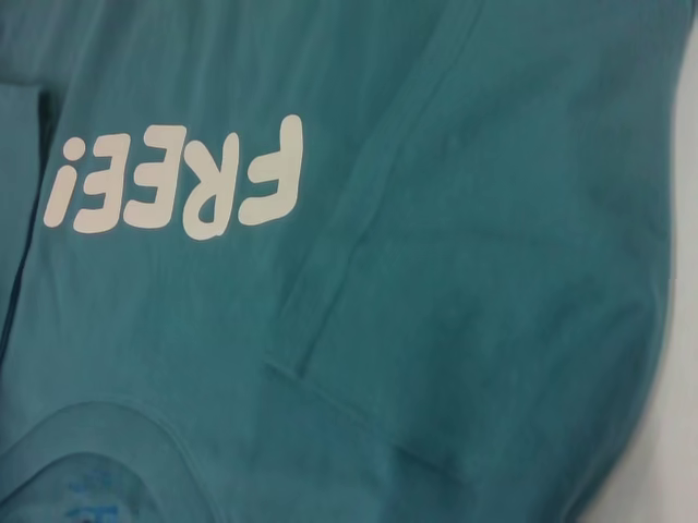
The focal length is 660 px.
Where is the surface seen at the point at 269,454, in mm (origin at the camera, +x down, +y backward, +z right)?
(73, -256, -33)

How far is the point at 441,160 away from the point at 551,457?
109 mm

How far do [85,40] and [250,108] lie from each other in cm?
14.4

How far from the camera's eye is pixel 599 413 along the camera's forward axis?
0.644 ft

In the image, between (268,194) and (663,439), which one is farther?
(268,194)

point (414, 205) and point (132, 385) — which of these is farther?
point (132, 385)

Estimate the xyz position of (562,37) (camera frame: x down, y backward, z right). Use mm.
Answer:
(-77, -227, 70)

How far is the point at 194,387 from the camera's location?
285mm

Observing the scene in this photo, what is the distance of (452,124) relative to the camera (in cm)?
24.5

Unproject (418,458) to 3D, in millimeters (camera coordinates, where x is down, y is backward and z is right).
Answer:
(65, -223, 21)

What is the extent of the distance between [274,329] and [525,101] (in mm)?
130

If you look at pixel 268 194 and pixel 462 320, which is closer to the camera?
pixel 462 320

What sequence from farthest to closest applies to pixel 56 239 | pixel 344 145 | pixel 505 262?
pixel 56 239 → pixel 344 145 → pixel 505 262

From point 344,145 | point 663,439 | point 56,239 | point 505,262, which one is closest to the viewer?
point 663,439

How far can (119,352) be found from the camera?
1.035 ft

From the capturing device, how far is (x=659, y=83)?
0.684 ft

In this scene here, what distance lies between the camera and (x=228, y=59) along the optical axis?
32.0 cm

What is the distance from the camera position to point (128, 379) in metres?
0.308

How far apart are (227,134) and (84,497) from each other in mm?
181

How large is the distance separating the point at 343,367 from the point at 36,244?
21.5cm

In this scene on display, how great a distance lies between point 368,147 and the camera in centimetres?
26.4

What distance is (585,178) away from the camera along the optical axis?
0.211 metres

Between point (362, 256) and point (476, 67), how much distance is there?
82 mm
